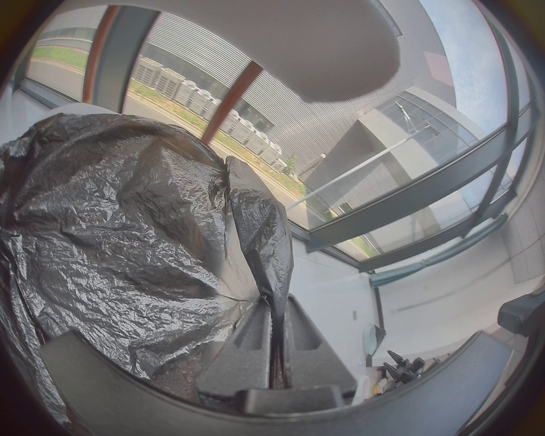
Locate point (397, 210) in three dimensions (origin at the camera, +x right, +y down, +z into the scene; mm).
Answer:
(741, -46, 712)

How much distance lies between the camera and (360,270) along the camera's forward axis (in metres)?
1.932

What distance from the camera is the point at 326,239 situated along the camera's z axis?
3.293 ft

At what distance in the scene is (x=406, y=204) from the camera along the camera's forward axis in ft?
2.222

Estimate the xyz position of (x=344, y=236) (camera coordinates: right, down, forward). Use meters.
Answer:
(0.479, 0.122, 0.919)

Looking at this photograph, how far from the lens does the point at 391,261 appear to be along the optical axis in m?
1.636

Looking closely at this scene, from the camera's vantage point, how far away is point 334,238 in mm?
968

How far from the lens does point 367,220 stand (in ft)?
2.755

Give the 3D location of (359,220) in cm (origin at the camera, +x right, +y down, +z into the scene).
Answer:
(56.9, 1.8, 87.3)

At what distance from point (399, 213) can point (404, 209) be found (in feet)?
0.148

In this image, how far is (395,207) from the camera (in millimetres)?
724

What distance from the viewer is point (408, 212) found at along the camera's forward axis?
2.177 ft

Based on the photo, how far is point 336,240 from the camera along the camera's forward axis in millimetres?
954
